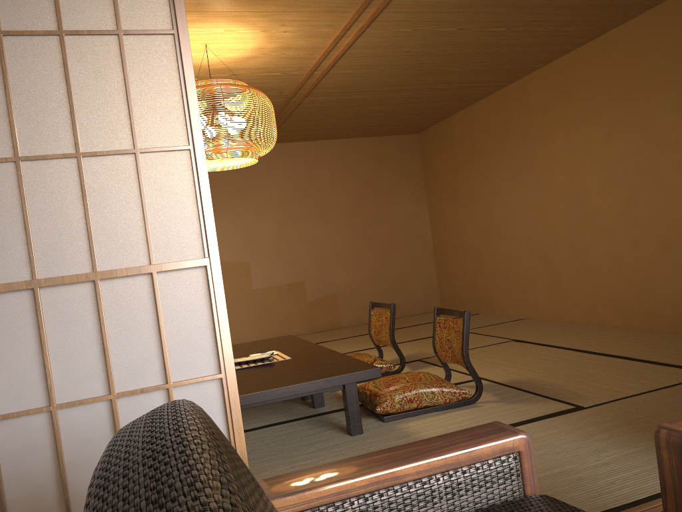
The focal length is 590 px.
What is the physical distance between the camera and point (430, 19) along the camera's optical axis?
4083 mm

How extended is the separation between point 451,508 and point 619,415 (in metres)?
2.04

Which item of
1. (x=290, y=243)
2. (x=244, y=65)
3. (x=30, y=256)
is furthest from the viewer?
(x=290, y=243)

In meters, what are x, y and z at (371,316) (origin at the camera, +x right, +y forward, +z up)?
(0.26, 4.91, -0.40)

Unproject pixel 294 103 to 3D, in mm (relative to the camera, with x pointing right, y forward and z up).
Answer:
(-459, 5772, 1603)

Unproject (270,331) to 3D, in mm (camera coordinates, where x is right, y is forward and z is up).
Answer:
(-899, 7556, -808)

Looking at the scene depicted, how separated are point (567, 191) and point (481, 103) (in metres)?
1.71

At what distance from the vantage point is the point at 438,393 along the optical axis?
339 centimetres

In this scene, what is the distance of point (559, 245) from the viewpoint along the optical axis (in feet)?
19.1

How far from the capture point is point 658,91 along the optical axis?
14.8 feet

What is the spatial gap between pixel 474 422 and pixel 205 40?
294 centimetres

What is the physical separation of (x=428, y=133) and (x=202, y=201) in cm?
687

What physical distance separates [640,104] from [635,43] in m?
0.47

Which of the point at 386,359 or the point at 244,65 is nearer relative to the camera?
the point at 244,65

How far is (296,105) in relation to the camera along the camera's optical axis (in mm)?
5792

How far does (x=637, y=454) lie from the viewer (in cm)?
242

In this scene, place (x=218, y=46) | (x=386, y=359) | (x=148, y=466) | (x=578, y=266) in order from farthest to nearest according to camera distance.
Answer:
(x=578, y=266), (x=386, y=359), (x=218, y=46), (x=148, y=466)

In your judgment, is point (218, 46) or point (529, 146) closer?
point (218, 46)

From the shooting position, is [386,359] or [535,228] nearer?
[386,359]

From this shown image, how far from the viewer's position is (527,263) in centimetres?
633

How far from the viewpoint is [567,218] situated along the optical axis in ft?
18.6

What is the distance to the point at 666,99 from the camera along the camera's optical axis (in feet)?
14.6

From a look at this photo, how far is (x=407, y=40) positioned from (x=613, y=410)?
296cm
